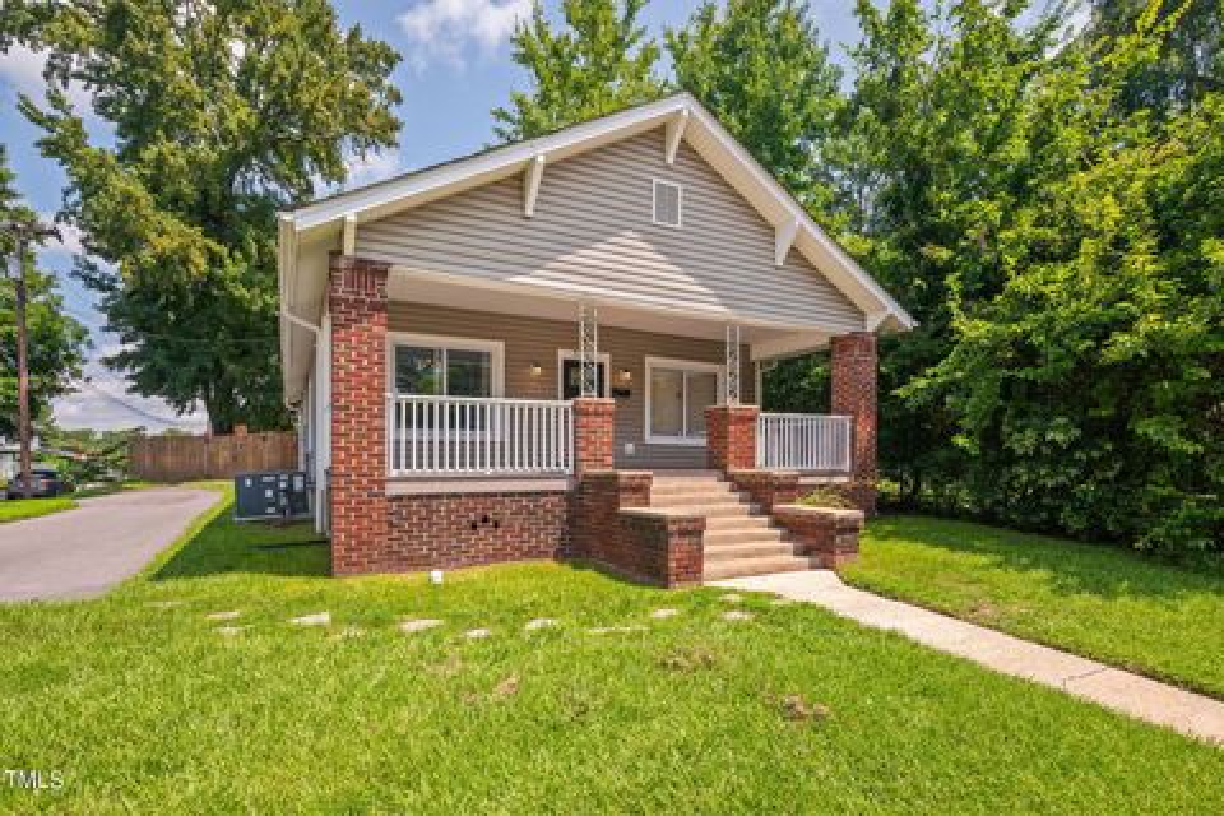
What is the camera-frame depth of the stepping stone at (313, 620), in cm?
516.4
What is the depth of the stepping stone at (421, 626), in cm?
505.5
